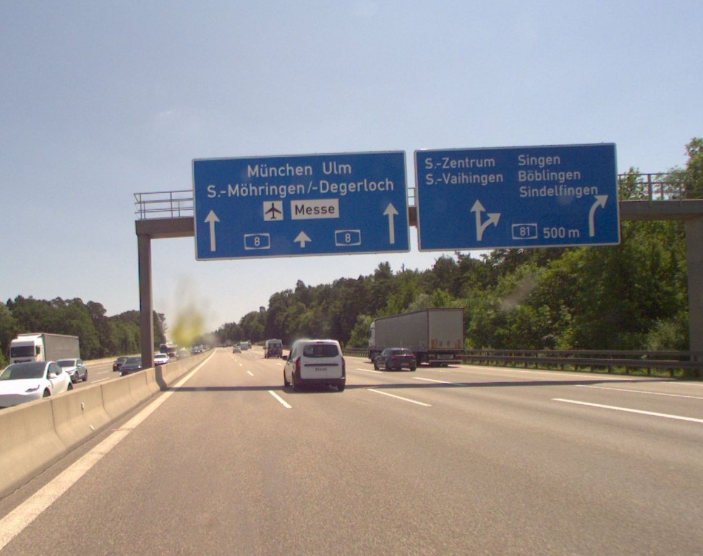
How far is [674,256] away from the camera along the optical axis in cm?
4451

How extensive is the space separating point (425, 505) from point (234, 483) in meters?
2.05

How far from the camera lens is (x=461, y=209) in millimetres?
26694

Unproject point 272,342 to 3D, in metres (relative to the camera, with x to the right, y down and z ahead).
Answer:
(-10.87, 8.34, 77.61)

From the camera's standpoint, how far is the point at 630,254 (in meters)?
41.8

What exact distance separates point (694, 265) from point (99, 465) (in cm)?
2909

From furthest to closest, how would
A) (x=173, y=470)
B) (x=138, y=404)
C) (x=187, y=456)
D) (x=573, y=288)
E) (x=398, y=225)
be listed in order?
(x=573, y=288)
(x=398, y=225)
(x=138, y=404)
(x=187, y=456)
(x=173, y=470)

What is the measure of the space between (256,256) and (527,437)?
1641 cm

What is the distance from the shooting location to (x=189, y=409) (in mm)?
13923

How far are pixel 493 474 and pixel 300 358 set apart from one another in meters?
12.5

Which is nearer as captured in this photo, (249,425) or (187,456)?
(187,456)

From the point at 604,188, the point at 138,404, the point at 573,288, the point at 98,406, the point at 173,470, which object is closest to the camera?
the point at 173,470

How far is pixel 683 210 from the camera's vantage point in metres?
29.1

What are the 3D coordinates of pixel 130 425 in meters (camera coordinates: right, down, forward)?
(-4.39, 2.85, 10.85)

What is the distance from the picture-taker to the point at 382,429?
1081 centimetres

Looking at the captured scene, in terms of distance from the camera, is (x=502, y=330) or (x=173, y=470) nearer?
(x=173, y=470)

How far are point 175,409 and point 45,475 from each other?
7.46 m

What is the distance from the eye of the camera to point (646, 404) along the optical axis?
614 inches

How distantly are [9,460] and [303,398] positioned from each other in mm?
11764

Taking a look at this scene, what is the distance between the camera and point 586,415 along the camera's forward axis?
43.8 feet

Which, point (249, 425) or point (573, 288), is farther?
point (573, 288)

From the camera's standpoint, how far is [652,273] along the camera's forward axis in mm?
42583

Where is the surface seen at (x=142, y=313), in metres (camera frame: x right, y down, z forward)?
(-8.82, 1.41, 23.51)
